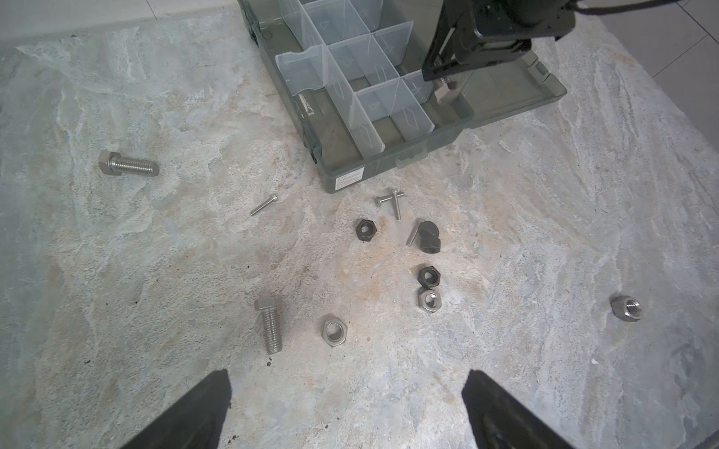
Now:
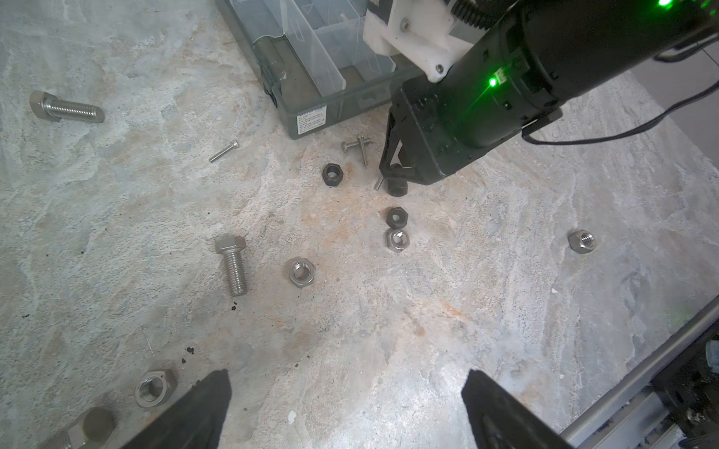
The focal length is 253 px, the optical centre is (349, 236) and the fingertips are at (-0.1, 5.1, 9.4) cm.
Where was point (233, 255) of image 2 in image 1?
[271, 314]
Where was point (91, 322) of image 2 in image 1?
[142, 371]
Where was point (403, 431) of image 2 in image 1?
out of view
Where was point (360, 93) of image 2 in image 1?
[397, 154]
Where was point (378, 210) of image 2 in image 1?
[410, 266]
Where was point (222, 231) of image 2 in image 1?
[260, 284]
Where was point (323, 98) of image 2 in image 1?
[361, 157]
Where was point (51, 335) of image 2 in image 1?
[108, 381]
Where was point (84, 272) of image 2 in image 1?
[137, 322]
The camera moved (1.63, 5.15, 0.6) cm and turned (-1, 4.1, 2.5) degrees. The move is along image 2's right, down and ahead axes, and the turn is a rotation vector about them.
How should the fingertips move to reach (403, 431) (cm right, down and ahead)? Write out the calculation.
Match in image 1: out of view, so can't triangulate
Estimated depth ≈ 21.9 cm
Right of the camera ≈ 4.8 cm
Down from the camera ≈ 15.8 cm
Offset = (right, down, depth) − fingertips = (4.8, 15.8, 21.9) − (-0.1, 5.1, 9.4) = (4.9, 10.7, 12.5) cm
If I closed now, would that point be between the fingertips? no
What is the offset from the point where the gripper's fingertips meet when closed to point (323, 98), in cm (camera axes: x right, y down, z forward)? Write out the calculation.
Match in image 1: (361, 157)
Lens distortion: small
With the camera's turn undone = (361, 157) rotated by (1, -4.1, -2.5) degrees = (339, 152)
Disparity in y = 152 − 98 = 54 px
Pixels from centre = 152 − 236 = -84 px
Depth = (focal length × move down − pixels from centre × move ahead) / disparity = (253 × 5.15 − (-84) × 0.6) / 54 = (1302.95 − (-50.4)) / 54 = 1353.35 / 54 = 25.1 cm
Right of the camera ≈ -2.5 cm
Down from the camera ≈ -12.9 cm
Offset = (right, down, depth) − fingertips = (-2.5, -12.9, 25.1) − (-0.1, 5.1, 9.4) = (-2.4, -18.0, 15.7) cm
If I closed now, would that point be between the fingertips? no
